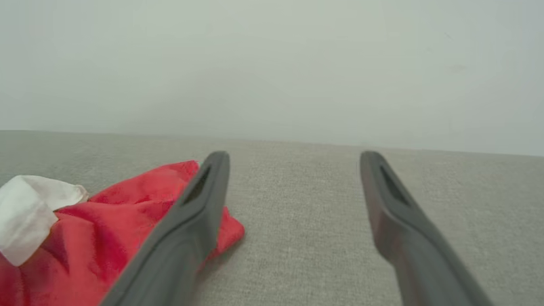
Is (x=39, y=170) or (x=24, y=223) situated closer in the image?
(x=24, y=223)

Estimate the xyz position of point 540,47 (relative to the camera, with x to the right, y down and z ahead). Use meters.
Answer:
(0.436, -0.172, 0.498)

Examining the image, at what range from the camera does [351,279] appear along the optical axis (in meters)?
0.245

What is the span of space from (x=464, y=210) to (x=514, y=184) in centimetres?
9.2

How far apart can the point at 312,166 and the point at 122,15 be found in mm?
497

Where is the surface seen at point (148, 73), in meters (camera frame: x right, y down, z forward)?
(-0.253, -0.163, 0.680)

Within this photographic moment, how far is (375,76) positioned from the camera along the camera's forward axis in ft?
1.907

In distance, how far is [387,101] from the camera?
0.599 meters

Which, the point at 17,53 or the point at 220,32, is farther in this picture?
the point at 17,53

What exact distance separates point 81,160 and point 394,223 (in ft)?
1.480

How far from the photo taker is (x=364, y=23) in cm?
54.5

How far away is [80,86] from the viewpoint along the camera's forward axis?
2.405 feet

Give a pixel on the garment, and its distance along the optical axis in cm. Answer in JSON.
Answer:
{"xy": [27, 281], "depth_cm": 21.9}

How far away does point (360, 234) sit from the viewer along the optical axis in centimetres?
28.2

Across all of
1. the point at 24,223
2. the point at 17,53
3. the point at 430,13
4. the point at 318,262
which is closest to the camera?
the point at 24,223

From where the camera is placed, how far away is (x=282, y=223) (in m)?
0.299

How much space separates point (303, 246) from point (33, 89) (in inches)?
31.02

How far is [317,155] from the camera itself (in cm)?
42.2
